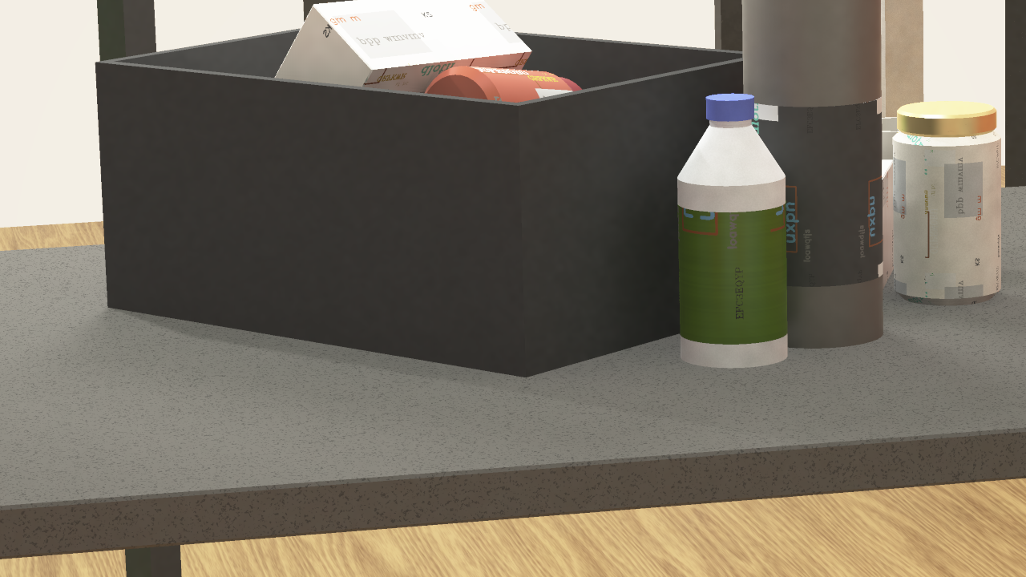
Question: Could you estimate how far the jar seen at (x=947, y=203) is from the camera (centimeters)?
Answer: 237

Question: Could you estimate how far the point at (x=294, y=62) is from the camera (centimeters)?
Answer: 237

Question: Could you estimate how far the bottle seen at (x=732, y=244) is from the camera (centimeters)?
Answer: 221

Question: Could you estimate how far the point at (x=727, y=170) is from the camera (centimeters)?
Answer: 220

